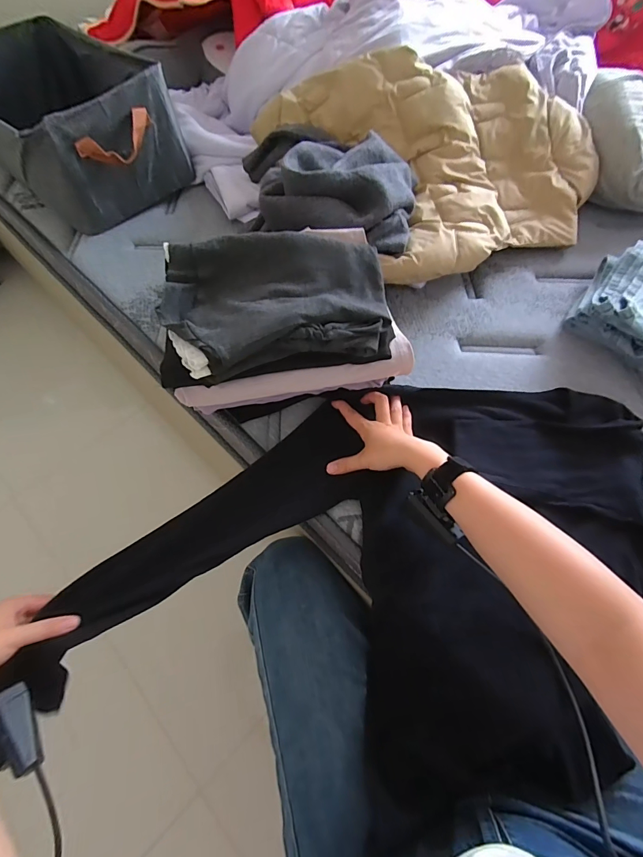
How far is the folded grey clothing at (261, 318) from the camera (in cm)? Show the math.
Opposite edges: (159, 320), (384, 287)
Real span ≈ 27.3 cm
Apparent span = √((384 - 159)² + (320 - 287)²) = 227 px
Focal length ≈ 390 px
Distance = focal length · real span / apparent span = 390 · 27.3 / 227 = 46.9 cm
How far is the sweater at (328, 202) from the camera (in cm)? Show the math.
Opposite edges: (259, 194), (415, 194)
Real span ≈ 24.4 cm
Apparent span = 415 - 259 = 156 px
Distance = focal length · real span / apparent span = 390 · 24.4 / 156 = 61.0 cm
